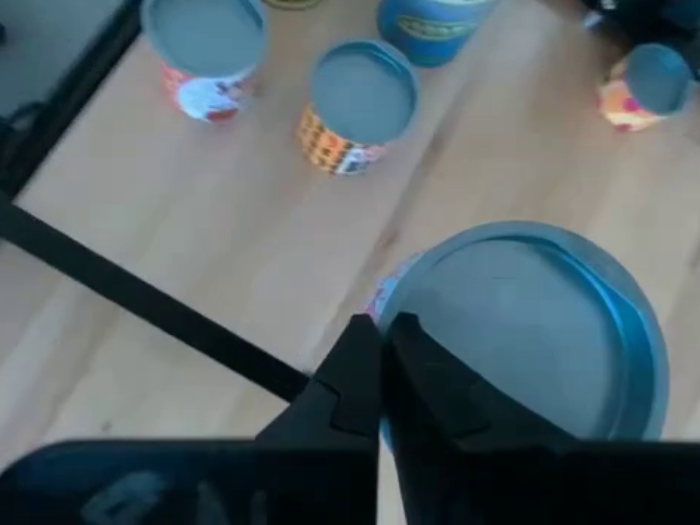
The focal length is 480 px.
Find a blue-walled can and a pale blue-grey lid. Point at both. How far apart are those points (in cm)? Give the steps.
Blue-walled can: at (430, 20), depth ≈ 29.1 cm
Pale blue-grey lid: at (519, 294), depth ≈ 11.6 cm
Offset in the image plane ≈ 15.4 cm
Depth offset = 29.1 - 11.6 = 17.5 cm
Straight-line distance = √(offset in the image plane² + depth offset²) = √(15.4² + 17.5²) = 23.3 cm
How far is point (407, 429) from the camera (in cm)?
7.6
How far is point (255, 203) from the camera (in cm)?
30.5
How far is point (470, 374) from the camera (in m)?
0.075
